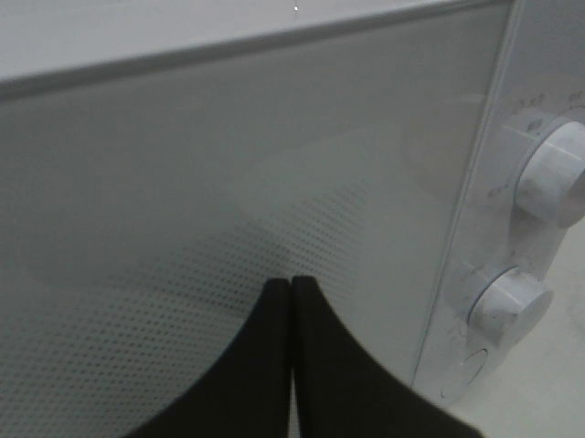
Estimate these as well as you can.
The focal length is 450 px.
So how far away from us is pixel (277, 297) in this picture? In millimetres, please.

Approximately 103 millimetres

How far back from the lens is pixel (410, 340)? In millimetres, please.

Approximately 193 millimetres

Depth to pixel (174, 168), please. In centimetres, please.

Approximately 9.0 centimetres

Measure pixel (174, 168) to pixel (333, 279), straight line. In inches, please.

Approximately 2.7 inches

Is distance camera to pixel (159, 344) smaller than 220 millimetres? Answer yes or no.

Yes

